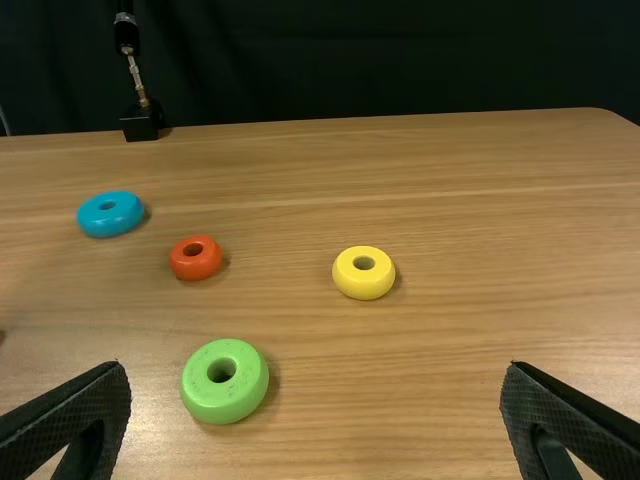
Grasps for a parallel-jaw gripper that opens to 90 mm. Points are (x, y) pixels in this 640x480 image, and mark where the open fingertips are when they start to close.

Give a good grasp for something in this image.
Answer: [[70, 233], [153, 205]]

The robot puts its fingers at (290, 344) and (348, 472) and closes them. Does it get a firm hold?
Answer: No

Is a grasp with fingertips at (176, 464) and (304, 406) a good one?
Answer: No

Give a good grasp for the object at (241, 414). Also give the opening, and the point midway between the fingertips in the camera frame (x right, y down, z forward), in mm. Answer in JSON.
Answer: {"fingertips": [[167, 413], [283, 364]], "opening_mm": 75, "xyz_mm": [-53, 91, 241]}

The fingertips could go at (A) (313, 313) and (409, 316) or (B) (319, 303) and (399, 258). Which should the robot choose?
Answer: B

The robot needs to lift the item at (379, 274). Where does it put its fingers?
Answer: [[319, 276], [406, 282]]

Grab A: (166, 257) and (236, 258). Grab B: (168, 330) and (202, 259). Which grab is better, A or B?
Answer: A

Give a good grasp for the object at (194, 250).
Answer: [[159, 275], [234, 253]]

